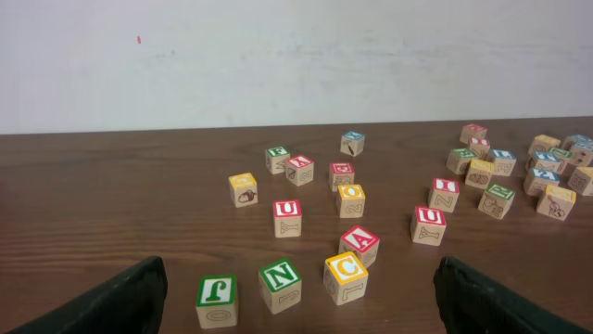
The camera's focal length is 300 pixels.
vertically in the picture, does the yellow-faced cube seen at [242, 182] go down or up to reach the block seen at [217, 302]?

Down

Please say whether the yellow-faced cube seen at [242, 182] is too wide for gripper fingers that open to 1 centimetre.

Yes

Is the yellow-faced cube seen at [242, 182] closer to the camera than the block seen at [217, 302]? Answer closer if so, farther if not.

Farther

